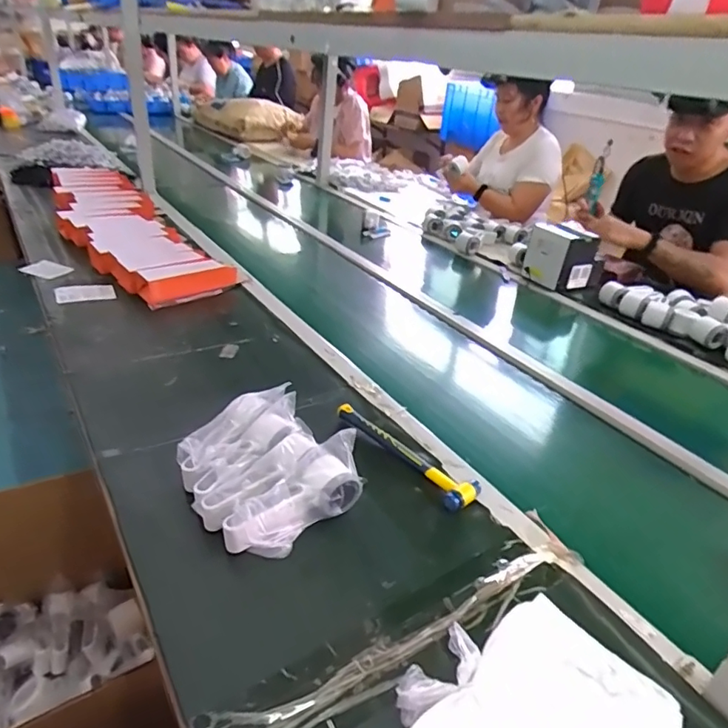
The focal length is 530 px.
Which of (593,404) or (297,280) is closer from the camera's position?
(593,404)

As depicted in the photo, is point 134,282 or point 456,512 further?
point 134,282

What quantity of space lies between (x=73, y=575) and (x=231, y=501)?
1.848 feet

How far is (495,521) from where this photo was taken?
0.67 metres

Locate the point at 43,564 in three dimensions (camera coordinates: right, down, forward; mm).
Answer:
(-515, 323, 847)

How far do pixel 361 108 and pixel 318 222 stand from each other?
66.0cm

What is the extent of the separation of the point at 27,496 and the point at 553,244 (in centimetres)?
126.4

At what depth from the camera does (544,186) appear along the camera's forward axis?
1.86 m

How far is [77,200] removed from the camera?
59.34 inches

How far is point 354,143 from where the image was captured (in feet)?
8.43

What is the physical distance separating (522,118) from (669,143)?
1.995 feet

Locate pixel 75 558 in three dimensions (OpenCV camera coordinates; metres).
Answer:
(-0.474, 0.320, 0.864)

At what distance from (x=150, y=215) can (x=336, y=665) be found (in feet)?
4.55

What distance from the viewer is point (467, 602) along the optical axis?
55.8 cm

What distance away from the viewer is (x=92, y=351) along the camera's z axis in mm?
924

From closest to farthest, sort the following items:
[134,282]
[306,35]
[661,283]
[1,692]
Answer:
1. [1,692]
2. [306,35]
3. [134,282]
4. [661,283]

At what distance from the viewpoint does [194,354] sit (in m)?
0.95

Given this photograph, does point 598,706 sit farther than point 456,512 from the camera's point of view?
No

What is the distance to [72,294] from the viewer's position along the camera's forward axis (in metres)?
1.09

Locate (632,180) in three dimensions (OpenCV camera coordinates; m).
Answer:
(0.846, -0.578, 1.662)

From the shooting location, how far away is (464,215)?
180.9 cm

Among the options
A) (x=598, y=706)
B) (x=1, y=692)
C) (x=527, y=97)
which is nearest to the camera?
(x=598, y=706)

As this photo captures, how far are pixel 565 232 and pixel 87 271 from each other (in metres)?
1.14
